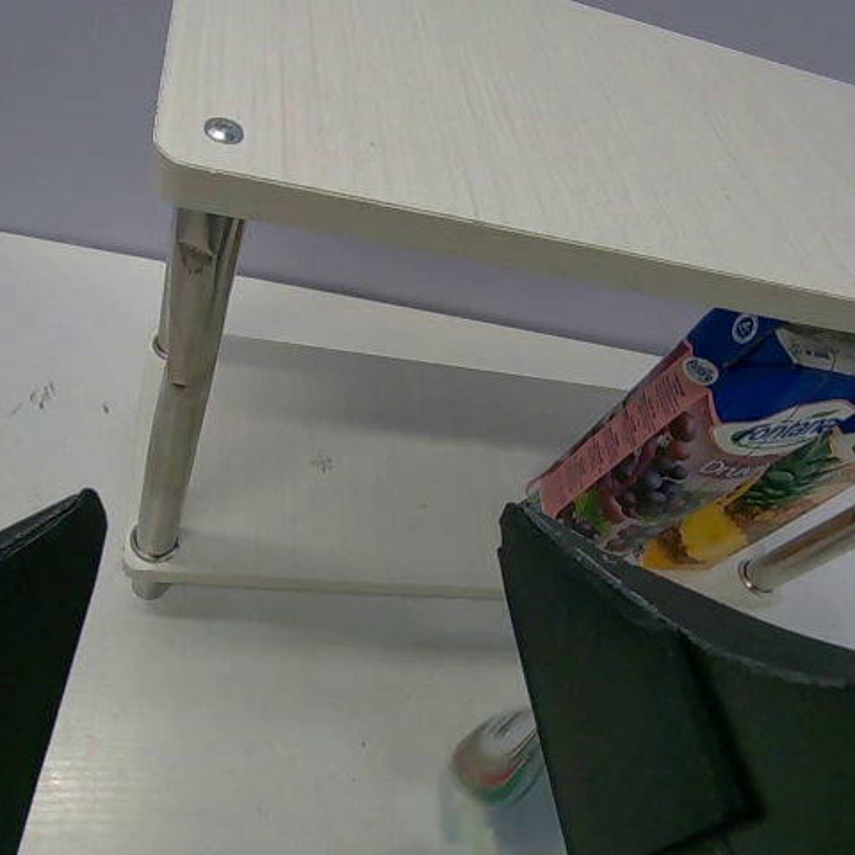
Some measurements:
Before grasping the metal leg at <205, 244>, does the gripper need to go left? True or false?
True

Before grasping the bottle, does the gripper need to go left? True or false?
False

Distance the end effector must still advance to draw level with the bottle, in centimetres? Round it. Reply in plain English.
The approach depth from the fingertips to the bottle is about 2cm.

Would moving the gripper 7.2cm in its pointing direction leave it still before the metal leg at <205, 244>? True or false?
True

